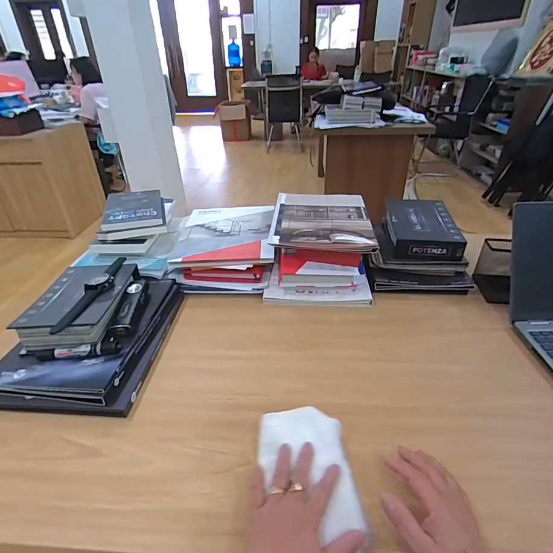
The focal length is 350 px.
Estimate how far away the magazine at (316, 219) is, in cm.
81.9
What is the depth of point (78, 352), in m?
0.556
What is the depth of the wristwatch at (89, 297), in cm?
63.6
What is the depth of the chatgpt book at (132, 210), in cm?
86.8
